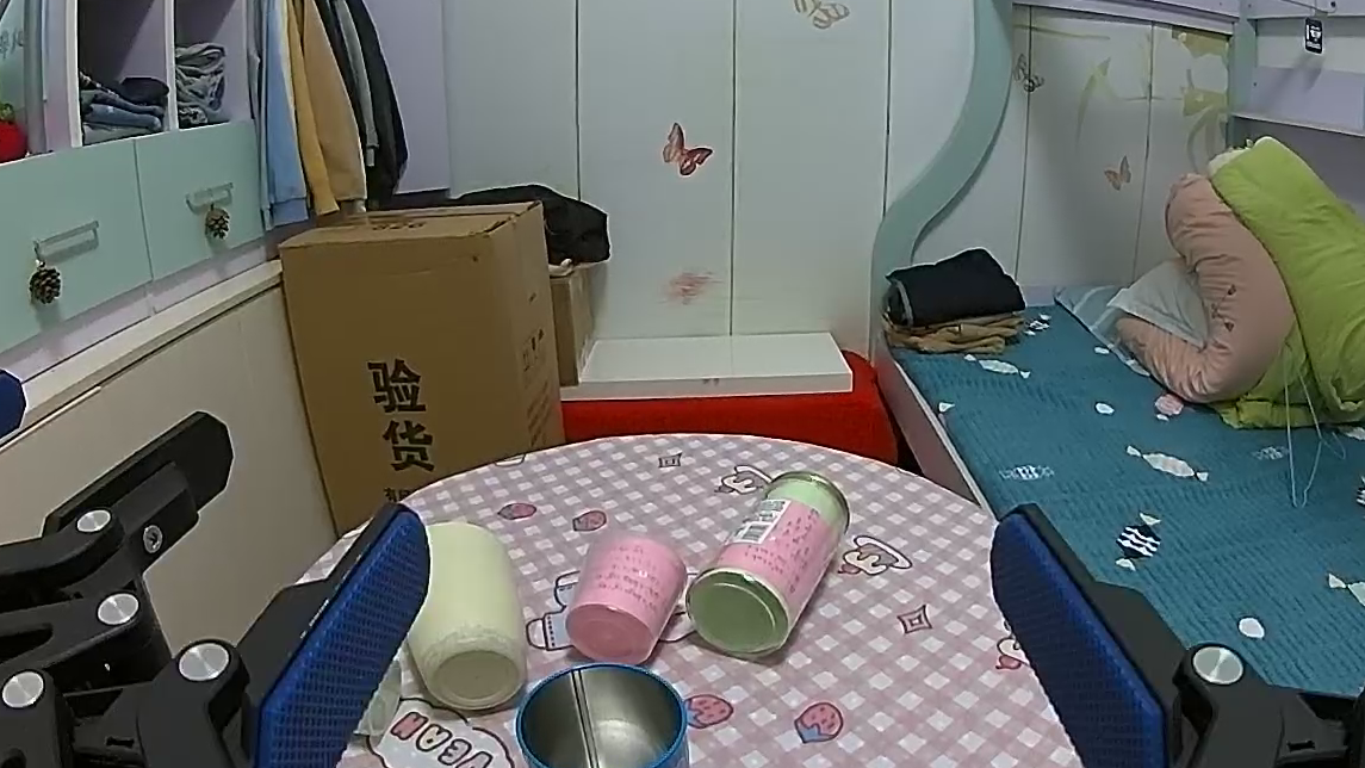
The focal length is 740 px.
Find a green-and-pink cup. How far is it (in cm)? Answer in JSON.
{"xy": [769, 576], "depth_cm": 41.5}
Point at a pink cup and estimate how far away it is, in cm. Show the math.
Location: (626, 594)
Edge pixels: (578, 584), (670, 615)
Apparent size = √((670 − 578)² + (615 − 584)²) = 97 px
Physical size ≈ 5.9 cm
Depth = focal length × physical size / apparent size = 740 × 5.9 / 97 = 45.0 cm
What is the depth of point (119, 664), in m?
0.08
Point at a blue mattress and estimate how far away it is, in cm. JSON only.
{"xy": [1301, 522], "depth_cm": 87.1}
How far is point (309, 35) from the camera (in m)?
1.30
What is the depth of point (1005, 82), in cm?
176.0
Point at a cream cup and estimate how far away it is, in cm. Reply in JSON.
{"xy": [466, 632], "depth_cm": 36.1}
